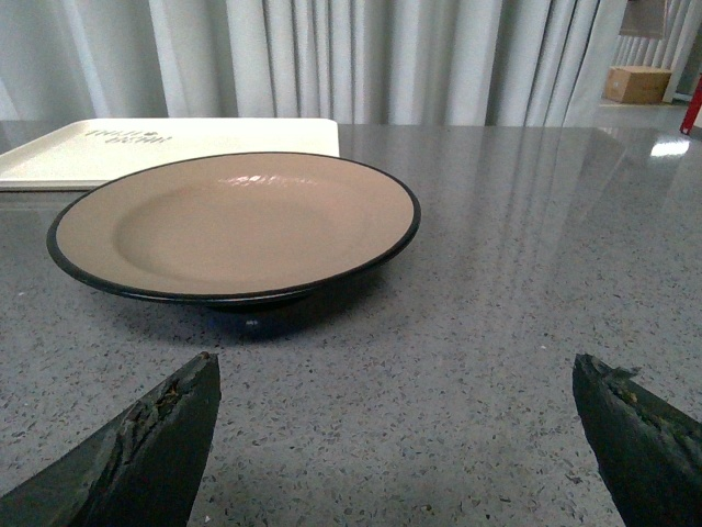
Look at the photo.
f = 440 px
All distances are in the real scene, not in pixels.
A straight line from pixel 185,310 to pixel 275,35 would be 20.7 inches long.
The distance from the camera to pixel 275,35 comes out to 25.1 inches.
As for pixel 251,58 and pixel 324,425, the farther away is pixel 251,58.
